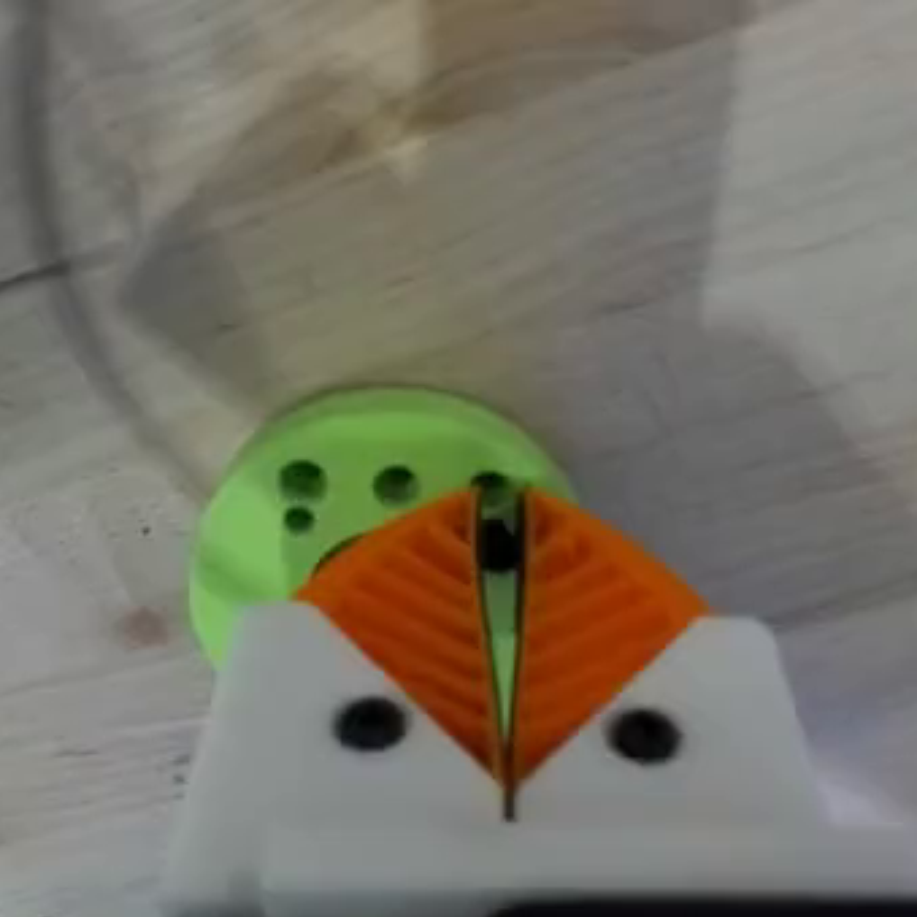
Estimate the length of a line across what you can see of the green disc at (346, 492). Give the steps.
Actual size ≈ 7.5 cm
Endpoints: (186, 568), (507, 417)
Size in pixels = √((507 − 186)² + (568 − 417)²) = 355 px
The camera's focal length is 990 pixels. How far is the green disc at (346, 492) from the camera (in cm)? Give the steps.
Depth = focal length × actual size ÷ size in pixels = 990 × 7.5 ÷ 355 = 20.9 cm
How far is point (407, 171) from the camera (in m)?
0.196
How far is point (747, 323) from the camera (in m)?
0.210
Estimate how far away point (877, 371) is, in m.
0.215
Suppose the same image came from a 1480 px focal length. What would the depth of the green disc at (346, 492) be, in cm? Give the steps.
Depth = focal length × actual size ÷ size in pixels = 1480 × 7.5 ÷ 355 = 31.3 cm
